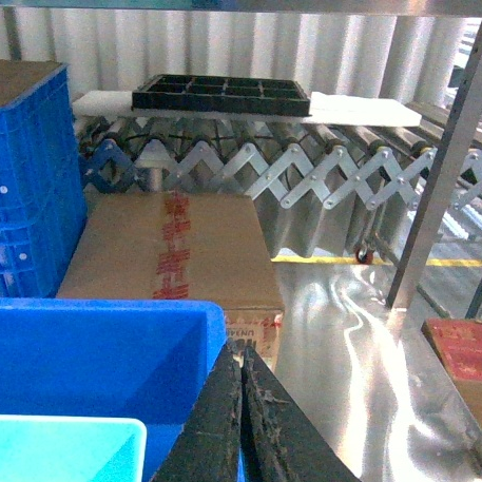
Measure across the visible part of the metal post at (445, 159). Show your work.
Actual size ≈ 4.8 cm
Edges: (435, 156), (461, 165)
Size in pixels = √((461 - 435)² + (165 - 156)²) = 28 px
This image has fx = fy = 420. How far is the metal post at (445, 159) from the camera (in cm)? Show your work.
Distance = focal length × actual size / size in pixels = 420 × 4.8 / 28 = 72.0 cm
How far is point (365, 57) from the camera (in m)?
1.43
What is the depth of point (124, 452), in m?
0.38
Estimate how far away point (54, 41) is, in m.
1.48
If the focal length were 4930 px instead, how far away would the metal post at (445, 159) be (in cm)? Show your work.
Distance = focal length × actual size / size in pixels = 4930 × 4.8 / 28 = 845.1 cm
